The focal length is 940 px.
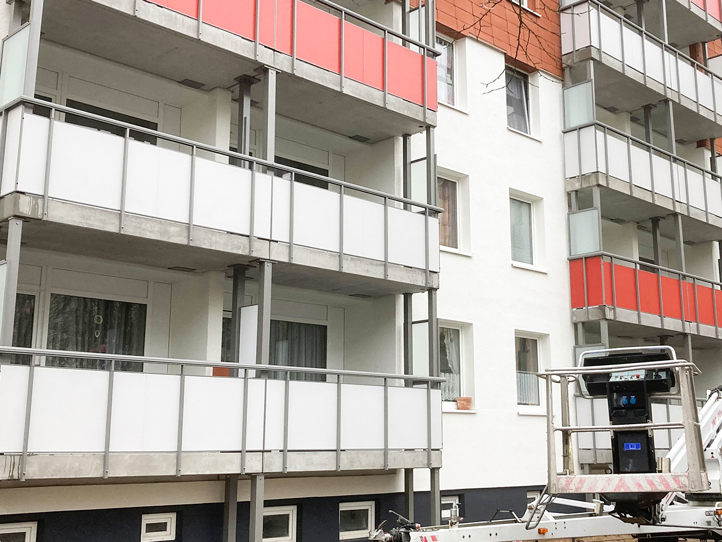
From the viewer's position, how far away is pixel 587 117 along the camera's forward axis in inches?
804

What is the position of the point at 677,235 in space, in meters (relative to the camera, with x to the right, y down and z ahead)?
(7.55, -0.85, 22.08)

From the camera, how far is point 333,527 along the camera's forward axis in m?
14.8

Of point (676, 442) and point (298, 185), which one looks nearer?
point (676, 442)

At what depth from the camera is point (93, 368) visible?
44.2 feet

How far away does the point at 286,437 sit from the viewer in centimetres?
1292

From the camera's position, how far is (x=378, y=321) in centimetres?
1655

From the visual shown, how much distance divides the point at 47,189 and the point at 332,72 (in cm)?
529

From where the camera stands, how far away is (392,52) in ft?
52.1

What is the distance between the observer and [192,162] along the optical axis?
1265cm

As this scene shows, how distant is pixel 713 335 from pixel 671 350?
1381 cm

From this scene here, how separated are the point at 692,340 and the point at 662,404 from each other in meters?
3.94

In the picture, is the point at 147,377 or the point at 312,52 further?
the point at 312,52

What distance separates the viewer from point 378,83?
15509mm

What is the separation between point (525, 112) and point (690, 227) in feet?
20.5

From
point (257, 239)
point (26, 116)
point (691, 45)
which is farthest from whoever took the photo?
point (691, 45)

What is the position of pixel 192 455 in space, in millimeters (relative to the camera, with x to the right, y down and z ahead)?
(-2068, 2271, 11871)

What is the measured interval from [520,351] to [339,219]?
6538mm

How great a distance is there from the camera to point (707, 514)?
9.90 metres

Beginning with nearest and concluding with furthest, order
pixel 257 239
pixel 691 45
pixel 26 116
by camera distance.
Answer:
pixel 26 116 → pixel 257 239 → pixel 691 45

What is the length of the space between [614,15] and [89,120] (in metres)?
12.5

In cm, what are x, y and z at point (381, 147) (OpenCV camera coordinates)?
(38, -227, 1724)

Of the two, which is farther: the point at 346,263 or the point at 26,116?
the point at 346,263
